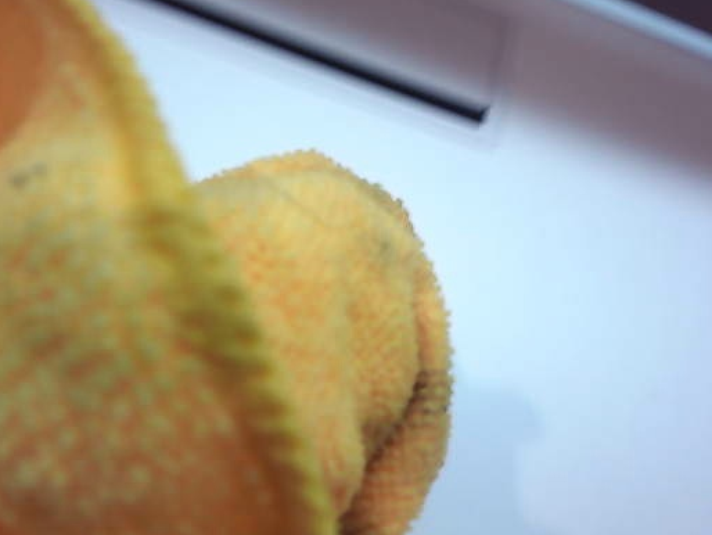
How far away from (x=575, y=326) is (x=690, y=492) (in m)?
0.122

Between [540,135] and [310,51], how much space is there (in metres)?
0.177

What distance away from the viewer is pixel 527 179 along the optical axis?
0.451 metres

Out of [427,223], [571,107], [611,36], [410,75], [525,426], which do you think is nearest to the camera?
[525,426]

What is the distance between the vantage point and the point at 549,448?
38.9 cm

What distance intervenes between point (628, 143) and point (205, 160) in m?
0.316

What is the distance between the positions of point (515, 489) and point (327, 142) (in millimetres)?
245

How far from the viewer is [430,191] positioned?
0.426 meters

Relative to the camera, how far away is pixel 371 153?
42.3cm

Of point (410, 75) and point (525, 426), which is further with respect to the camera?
point (410, 75)

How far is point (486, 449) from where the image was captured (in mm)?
378

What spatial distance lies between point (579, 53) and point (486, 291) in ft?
0.733

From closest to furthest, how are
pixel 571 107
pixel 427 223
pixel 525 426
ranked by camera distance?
pixel 525 426 < pixel 427 223 < pixel 571 107

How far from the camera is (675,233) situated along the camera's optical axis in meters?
0.470

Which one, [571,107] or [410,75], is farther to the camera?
[571,107]

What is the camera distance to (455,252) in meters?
0.416

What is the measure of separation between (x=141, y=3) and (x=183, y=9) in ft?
0.087

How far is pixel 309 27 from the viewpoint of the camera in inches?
17.39

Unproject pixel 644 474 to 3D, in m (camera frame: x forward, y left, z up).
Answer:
(0.399, -0.179, -0.128)

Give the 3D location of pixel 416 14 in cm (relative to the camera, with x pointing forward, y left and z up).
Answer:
(47.2, -4.4, 18.8)

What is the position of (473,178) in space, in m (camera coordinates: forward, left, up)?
(0.439, -0.081, 0.062)

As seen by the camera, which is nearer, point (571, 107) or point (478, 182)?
point (478, 182)

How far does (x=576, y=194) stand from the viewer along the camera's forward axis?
1.503 ft
